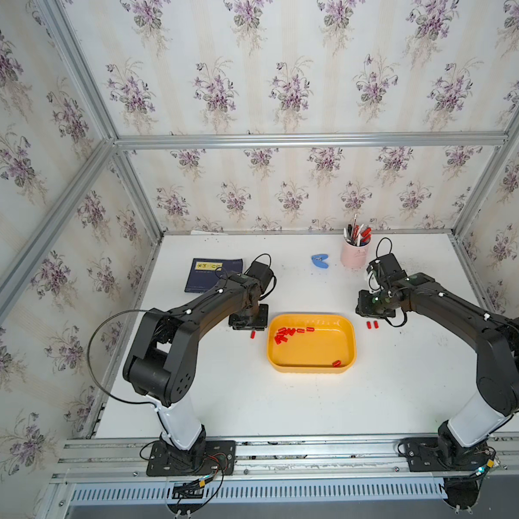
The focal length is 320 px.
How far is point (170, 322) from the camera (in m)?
0.515
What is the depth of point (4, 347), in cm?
62.2
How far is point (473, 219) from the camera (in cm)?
119.0
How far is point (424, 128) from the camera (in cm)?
97.1
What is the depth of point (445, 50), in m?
0.817
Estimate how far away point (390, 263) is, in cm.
74.2
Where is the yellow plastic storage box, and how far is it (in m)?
(297, 344), 0.932 m
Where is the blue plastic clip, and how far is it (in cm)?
(318, 259), 112.4 cm
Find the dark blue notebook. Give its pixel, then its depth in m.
(205, 274), 1.078 m
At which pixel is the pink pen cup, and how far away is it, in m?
(352, 257), 1.068 m
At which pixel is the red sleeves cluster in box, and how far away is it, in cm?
(280, 337), 94.5 cm
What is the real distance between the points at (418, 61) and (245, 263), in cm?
78.6
